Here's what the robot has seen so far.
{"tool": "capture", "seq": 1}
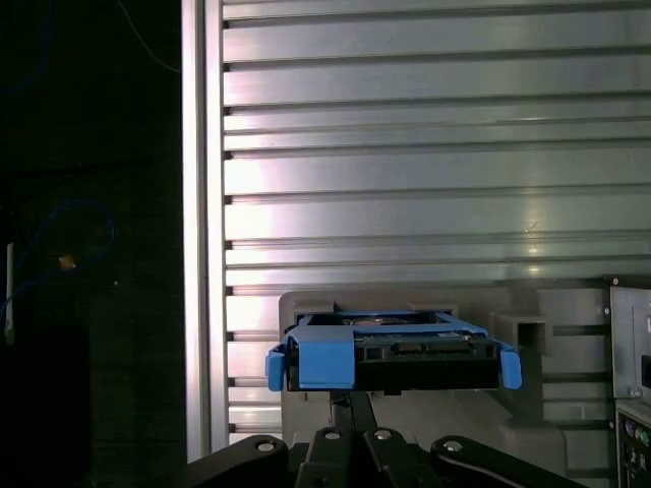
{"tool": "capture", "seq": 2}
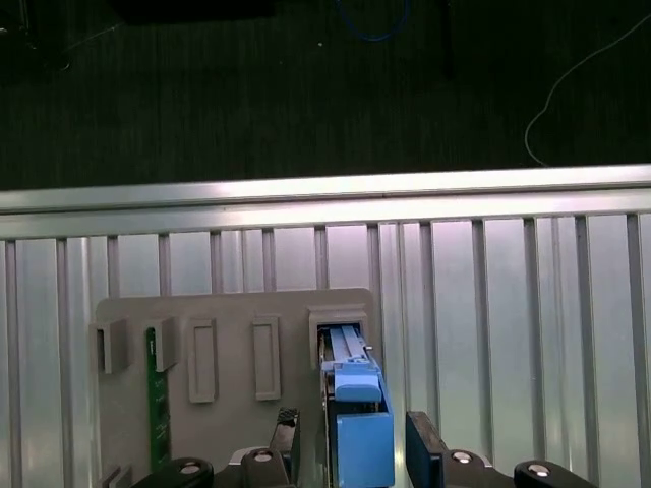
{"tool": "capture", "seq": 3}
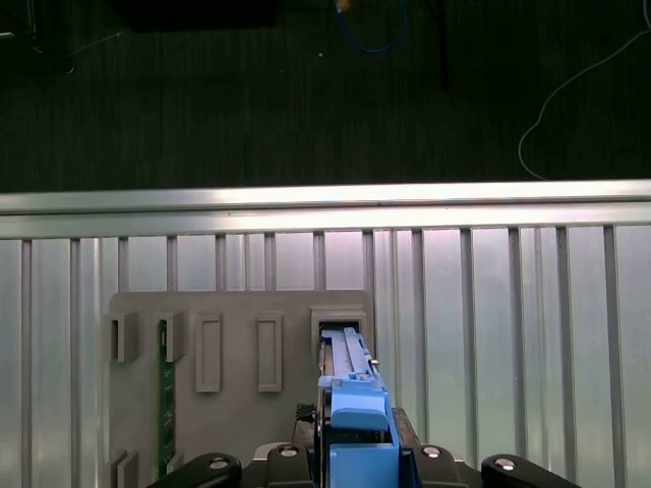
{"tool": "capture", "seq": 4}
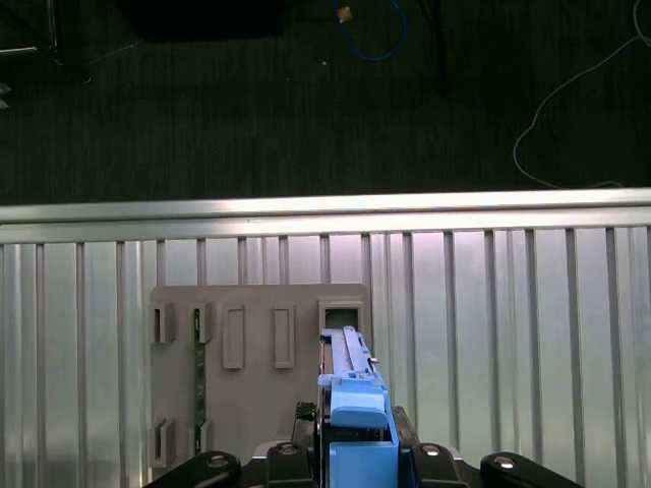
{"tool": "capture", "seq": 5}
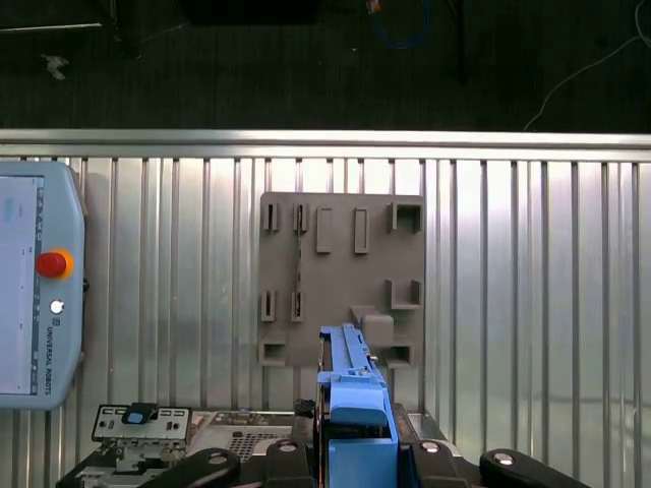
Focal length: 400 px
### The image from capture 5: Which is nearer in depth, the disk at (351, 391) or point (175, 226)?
disk at (351, 391)

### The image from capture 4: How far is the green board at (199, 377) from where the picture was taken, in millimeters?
360

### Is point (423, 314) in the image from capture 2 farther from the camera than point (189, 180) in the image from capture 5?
no

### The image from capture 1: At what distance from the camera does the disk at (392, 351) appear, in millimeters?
191

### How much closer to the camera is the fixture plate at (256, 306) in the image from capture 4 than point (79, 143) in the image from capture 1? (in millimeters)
815

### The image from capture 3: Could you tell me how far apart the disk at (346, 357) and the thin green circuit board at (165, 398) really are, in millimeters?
174

